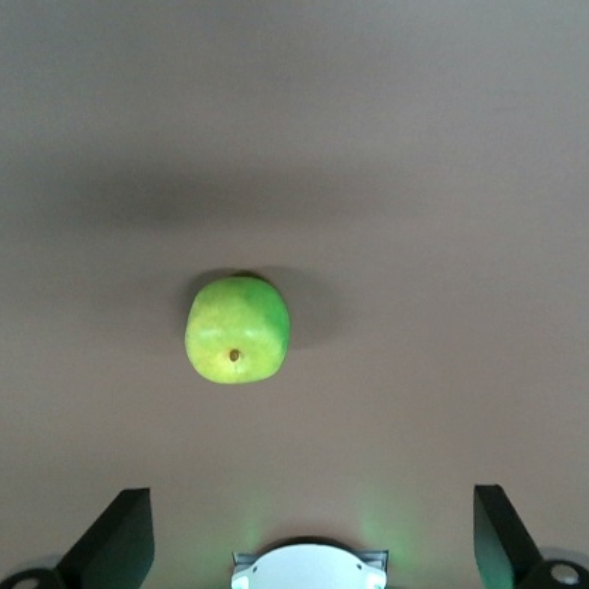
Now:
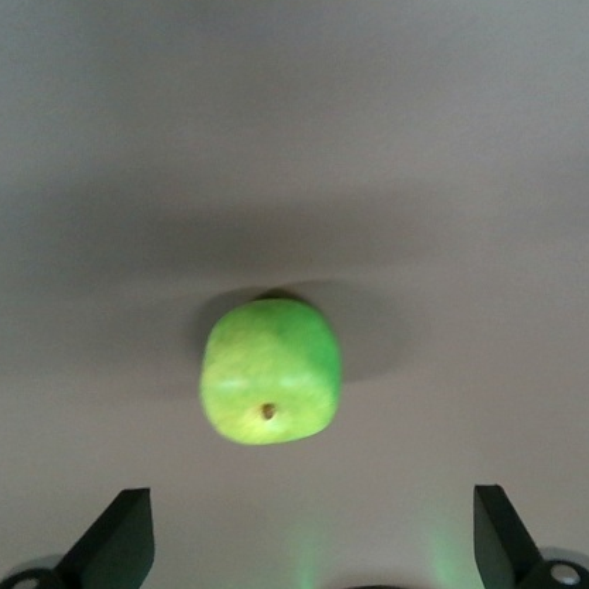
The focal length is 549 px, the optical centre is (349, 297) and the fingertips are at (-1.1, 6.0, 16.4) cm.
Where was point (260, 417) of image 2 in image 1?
[228, 359]
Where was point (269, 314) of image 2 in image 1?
[239, 285]
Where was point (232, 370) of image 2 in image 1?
[210, 321]
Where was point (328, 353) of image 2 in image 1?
[280, 316]
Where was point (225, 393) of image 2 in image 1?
[204, 338]
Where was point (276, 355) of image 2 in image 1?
[243, 312]
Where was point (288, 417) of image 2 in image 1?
[249, 360]
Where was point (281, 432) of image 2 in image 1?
[243, 373]
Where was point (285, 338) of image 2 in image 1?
[250, 301]
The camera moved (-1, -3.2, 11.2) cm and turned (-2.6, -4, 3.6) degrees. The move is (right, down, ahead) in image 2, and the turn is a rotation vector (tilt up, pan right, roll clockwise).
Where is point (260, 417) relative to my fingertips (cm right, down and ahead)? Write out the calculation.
Match in image 1: (228, 359)
Lens distortion: small
With the camera's turn undone = (228, 359) rotated by (2.6, 4, -3.6) degrees = (271, 339)
Parallax in y = 339 - 417 = -78 px
Pixels from centre = 339 - 297 = 42 px
Depth = (focal length * move down - pixels from centre * move ahead) / parallax = (549 * (-3.2) - 42 * 11.2) / (-78) = (-1756.8 - 470.4) / (-78) = -2227.2 / (-78) = 28.6 cm
Right of the camera = (x - centre x) * depth / focal length = (260 - 349) * 28.6 / 549 = -4.6 cm
Down from the camera = (y - centre y) * depth / focal length = (417 - 297) * 28.6 / 549 = 6.3 cm
From the fingertips = (right, down, depth) - fingertips = (-4.6, 6.3, 28.6) - (-1.1, 6.0, 16.4) = (-3.5, 0.3, 12.2) cm
Is that point where the fingertips would close? no
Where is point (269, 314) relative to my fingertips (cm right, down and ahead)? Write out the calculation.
Match in image 1: (239, 285)
Lens distortion: small
With the camera's turn undone = (239, 285) rotated by (2.6, 4, -3.6) degrees = (277, 266)
Parallax in y = 266 - 314 = -48 px
Pixels from centre = 266 - 297 = -31 px
Depth = (focal length * move down - pixels from centre * move ahead) / parallax = (549 * (-3.2) - (-31) * 11.2) / (-48) = (-1756.8 - (-347.2)) / (-48) = -1409.6 / (-48) = 29.4 cm
Right of the camera = (x - centre x) * depth / focal length = (269 - 349) * 29.4 / 549 = -4.3 cm
Down from the camera = (y - centre y) * depth / focal length = (314 - 297) * 29.4 / 549 = 0.9 cm
From the fingertips = (right, down, depth) - fingertips = (-4.3, 0.9, 29.4) - (-1.1, 6.0, 16.4) = (-3.2, -5.1, 13.0) cm
Is that point where the fingertips would close? no
